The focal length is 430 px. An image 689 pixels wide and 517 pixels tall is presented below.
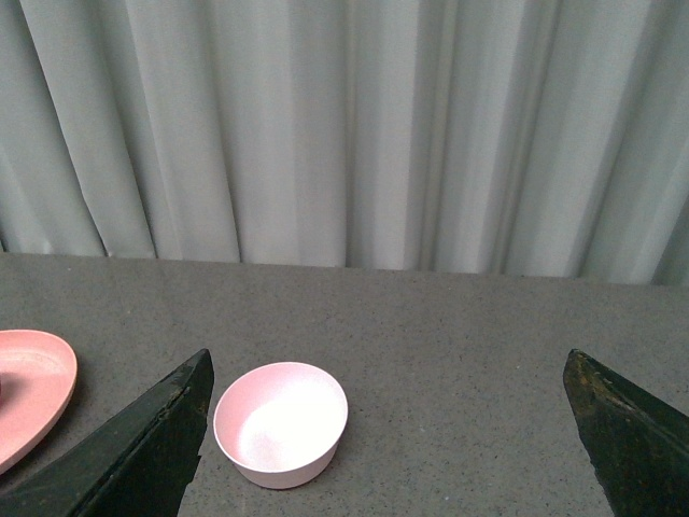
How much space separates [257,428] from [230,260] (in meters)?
0.35

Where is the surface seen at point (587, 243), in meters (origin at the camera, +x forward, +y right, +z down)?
(0.689, 0.392, -0.032)

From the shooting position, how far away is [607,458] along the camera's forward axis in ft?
0.28

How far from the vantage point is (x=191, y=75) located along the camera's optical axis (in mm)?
549

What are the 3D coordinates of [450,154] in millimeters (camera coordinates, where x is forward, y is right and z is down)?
(643, 158, -164)

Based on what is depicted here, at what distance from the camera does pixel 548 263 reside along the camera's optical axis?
0.69 m

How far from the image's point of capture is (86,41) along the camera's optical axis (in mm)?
538

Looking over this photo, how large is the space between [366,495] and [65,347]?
14.86 inches

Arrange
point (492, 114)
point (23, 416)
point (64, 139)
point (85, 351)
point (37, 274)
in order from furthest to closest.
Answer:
point (37, 274) > point (64, 139) > point (492, 114) > point (85, 351) > point (23, 416)

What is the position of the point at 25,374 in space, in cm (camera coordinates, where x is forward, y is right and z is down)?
(48.4, -36.5, 12.6)

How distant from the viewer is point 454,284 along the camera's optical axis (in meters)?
0.65

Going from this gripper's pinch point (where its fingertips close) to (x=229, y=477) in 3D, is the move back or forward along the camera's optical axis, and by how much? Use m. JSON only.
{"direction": "forward", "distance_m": 0.289}

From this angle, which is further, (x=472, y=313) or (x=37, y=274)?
(x=37, y=274)

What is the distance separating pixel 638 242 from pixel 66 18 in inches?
33.20

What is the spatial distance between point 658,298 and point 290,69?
2.008 ft

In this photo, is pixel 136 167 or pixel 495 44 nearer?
pixel 495 44

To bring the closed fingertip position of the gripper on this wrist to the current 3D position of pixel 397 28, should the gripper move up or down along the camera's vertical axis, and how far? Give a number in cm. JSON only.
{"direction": "up", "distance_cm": 30.9}

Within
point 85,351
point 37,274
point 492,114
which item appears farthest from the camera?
point 37,274

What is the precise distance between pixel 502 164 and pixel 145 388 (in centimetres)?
54.3

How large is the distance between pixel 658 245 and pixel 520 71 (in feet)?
1.13

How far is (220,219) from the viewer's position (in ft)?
2.20

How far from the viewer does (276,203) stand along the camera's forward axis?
0.66 m

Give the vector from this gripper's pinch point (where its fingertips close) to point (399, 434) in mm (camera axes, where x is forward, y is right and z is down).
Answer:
(324, 47, 147)

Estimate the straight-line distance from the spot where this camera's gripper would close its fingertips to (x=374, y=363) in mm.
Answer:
421

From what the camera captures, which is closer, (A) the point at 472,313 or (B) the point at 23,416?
(B) the point at 23,416

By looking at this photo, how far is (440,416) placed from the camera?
0.44 metres

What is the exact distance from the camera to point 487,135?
590 mm
